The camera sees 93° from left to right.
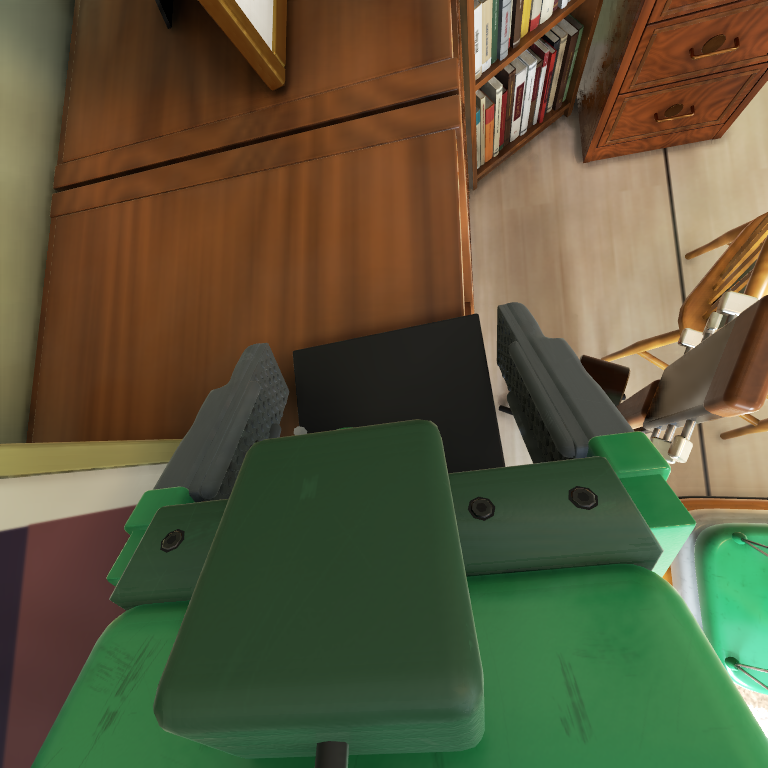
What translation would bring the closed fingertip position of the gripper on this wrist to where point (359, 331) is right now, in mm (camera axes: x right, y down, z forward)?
(-13, -14, 37)

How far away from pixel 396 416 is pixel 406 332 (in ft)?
0.12

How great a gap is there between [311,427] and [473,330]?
0.282 feet

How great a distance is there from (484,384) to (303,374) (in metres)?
0.08

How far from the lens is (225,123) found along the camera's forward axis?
23.7 centimetres

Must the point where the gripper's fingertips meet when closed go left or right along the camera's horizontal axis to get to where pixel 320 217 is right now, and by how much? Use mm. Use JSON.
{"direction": "left", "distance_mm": 37}

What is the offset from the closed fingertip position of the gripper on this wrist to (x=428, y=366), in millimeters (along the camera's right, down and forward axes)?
(19, 6, 3)

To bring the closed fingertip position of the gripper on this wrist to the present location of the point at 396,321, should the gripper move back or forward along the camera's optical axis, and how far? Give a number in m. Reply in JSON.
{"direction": "forward", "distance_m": 0.032}

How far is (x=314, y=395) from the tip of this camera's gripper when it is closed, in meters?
0.04

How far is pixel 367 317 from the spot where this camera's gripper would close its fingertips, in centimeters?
4.3

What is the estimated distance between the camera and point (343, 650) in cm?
3.4

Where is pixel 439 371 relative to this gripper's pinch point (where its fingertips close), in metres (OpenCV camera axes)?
(0.024, 0.009, 0.001)

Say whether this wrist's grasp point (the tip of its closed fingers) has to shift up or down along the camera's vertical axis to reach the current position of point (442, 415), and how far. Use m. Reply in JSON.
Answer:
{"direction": "down", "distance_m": 0.027}

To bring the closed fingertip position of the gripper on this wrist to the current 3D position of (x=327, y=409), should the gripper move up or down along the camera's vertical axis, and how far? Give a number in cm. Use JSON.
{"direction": "down", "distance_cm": 2.6}

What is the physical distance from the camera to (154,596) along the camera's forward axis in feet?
0.21

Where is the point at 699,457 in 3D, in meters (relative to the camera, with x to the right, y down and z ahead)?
(1.031, 0.240, 1.189)

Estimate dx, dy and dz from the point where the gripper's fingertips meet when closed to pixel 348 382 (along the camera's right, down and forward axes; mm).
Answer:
(-17, 13, 11)

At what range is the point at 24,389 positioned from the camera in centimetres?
25.3

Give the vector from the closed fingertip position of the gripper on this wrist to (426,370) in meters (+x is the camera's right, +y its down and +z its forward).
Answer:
(0.018, 0.008, 0.003)

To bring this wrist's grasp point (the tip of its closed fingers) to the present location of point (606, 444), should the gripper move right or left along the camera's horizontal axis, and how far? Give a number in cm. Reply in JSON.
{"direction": "right", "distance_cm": 5.0}
